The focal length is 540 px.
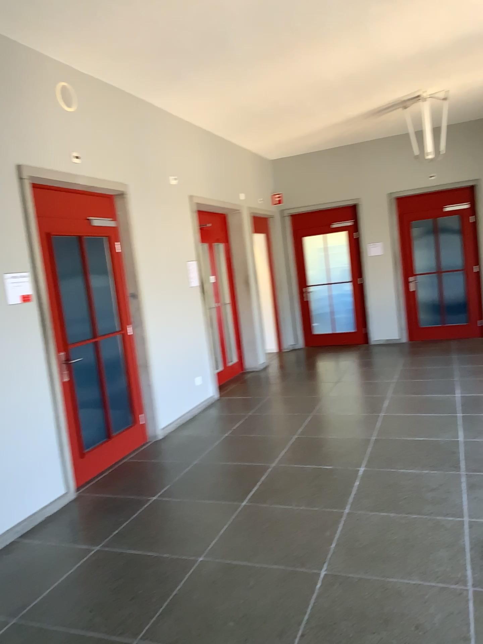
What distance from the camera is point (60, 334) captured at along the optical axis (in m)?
4.01

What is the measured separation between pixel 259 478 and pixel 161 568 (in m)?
1.21

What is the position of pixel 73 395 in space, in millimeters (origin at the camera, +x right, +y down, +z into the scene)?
(-1295, 619, 4156)

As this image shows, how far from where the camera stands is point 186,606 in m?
2.53

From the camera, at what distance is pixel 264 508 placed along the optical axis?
3.44 metres

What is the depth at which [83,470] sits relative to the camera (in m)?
4.17

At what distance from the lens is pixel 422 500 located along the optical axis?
331cm

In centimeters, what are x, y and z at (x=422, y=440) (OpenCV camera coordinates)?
(146, 100, 431)

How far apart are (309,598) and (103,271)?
3.19 meters

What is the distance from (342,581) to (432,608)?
427mm

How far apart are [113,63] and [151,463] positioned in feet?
11.0

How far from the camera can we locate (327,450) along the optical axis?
4.33m

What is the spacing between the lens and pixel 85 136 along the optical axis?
4516mm

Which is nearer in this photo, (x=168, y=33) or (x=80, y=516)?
(x=80, y=516)

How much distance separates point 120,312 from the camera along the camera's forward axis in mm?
4898

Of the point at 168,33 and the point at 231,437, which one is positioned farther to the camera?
the point at 231,437

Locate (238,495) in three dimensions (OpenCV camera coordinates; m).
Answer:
(-0.01, 1.24, 3.68)

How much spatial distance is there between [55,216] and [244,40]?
2052mm

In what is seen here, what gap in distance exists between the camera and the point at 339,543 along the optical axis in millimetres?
2924

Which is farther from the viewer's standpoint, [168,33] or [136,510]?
[168,33]

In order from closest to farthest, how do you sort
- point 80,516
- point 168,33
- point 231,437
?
point 80,516, point 168,33, point 231,437

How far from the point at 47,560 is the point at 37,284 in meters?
1.80

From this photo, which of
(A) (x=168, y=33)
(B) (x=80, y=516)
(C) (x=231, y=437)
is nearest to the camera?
(B) (x=80, y=516)
